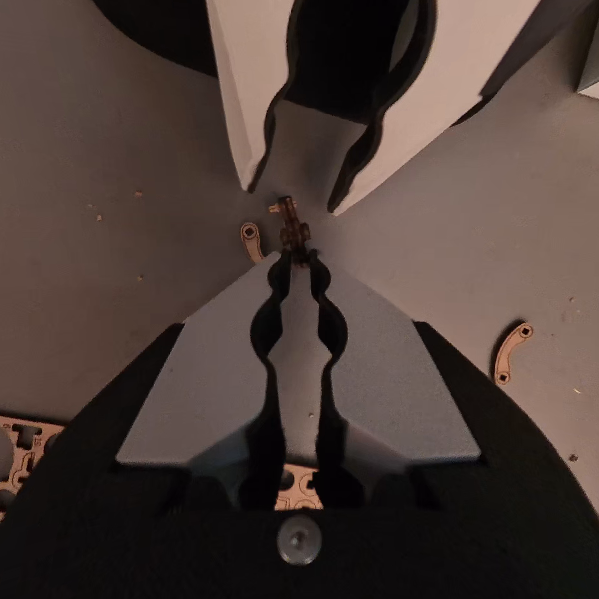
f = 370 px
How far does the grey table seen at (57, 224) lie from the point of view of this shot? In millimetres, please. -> 155 millimetres, roughly.
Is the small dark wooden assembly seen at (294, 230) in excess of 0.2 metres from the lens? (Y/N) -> N.
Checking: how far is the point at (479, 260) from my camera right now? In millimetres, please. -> Looks like 166 millimetres.
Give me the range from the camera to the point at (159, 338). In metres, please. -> It's 0.092 metres away.
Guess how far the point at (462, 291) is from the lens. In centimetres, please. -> It's roughly 16.7 centimetres from the lens.
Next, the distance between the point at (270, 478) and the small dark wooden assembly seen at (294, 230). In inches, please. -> approx 4.4 inches
